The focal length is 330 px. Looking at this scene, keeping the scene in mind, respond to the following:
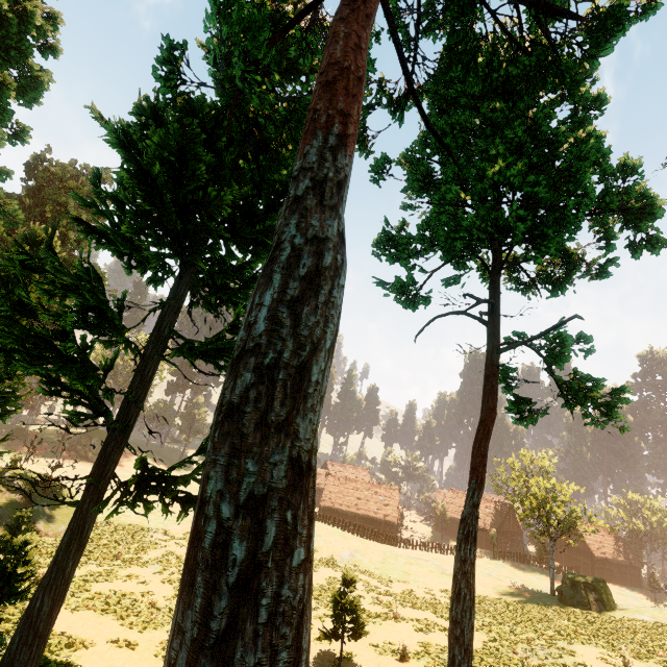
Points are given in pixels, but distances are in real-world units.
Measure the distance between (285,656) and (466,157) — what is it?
61.4 feet

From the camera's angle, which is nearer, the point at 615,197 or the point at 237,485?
the point at 237,485

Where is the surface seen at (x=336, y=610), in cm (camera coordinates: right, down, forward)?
(12, 1264, 1523)

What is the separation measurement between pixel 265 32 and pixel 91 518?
15916 mm

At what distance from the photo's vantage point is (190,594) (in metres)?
2.28

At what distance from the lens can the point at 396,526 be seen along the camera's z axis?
51.2 meters

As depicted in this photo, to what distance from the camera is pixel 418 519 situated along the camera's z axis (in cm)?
7238

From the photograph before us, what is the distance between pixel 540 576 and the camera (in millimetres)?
42375

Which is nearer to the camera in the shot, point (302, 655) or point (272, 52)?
point (302, 655)

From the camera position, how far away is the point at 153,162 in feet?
33.8

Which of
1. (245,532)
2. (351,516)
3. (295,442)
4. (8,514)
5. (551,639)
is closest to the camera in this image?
(245,532)

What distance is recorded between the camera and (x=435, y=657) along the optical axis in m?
16.9

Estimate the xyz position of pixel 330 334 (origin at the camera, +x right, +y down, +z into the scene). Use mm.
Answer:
(-26, 5, 3270)

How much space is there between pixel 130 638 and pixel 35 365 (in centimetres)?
1408

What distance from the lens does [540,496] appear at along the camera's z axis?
108 ft

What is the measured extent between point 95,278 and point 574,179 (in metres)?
15.5

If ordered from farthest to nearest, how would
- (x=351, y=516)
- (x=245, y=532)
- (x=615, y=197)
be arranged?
(x=351, y=516) → (x=615, y=197) → (x=245, y=532)

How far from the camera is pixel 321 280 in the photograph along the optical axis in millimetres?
3328

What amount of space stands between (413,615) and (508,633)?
568 centimetres

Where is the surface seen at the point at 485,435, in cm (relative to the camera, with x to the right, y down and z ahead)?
(579, 388, 1274)

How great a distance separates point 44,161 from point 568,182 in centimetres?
4111

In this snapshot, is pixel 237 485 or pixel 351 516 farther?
pixel 351 516

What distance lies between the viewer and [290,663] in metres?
2.27
